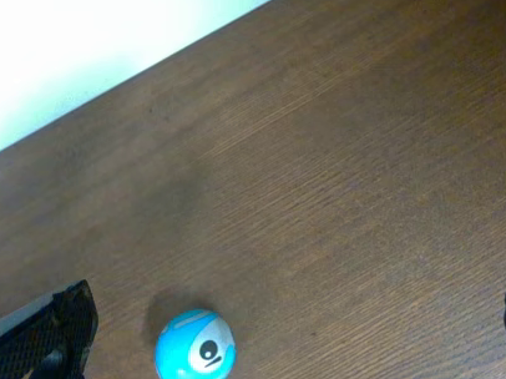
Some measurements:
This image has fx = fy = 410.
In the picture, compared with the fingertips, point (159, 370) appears lower.
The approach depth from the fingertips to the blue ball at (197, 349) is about 12.7 centimetres.
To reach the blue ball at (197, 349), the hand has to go left.
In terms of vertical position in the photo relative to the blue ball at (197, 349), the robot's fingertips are further up.
